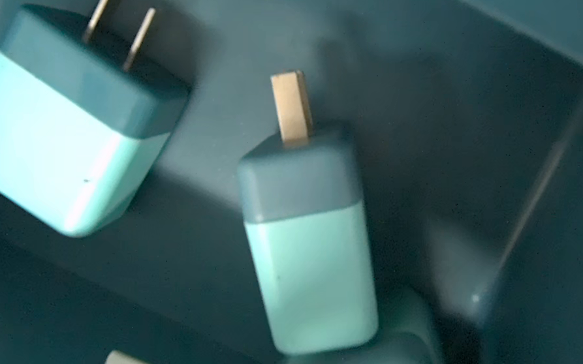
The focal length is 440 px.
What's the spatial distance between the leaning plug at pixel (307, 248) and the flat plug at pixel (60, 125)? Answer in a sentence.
It's about 8.2cm.
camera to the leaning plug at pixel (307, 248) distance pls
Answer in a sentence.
It's 10.9cm away.
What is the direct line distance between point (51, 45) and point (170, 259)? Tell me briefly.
About 8.0cm.
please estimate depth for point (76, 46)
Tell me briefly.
Approximately 13.4cm.
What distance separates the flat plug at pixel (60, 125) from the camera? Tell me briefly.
Somewhere near 13.8cm.
